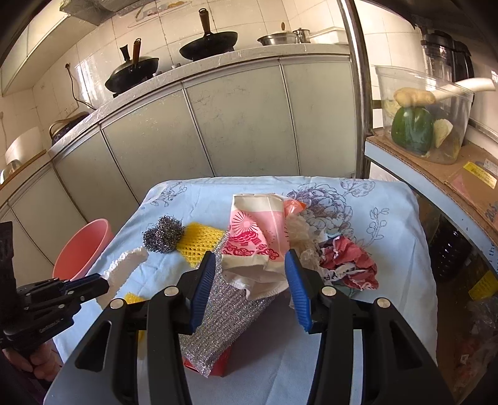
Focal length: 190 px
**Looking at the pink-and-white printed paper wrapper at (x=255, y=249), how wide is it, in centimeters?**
about 5.2 centimeters

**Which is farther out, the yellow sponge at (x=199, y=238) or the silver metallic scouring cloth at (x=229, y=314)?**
the yellow sponge

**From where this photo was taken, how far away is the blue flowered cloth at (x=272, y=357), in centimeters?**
about 13.1 centimeters

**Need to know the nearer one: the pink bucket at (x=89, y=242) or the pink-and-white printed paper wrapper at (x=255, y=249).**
the pink-and-white printed paper wrapper

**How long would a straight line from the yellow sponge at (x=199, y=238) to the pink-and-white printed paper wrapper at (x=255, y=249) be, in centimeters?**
about 13.3 centimeters

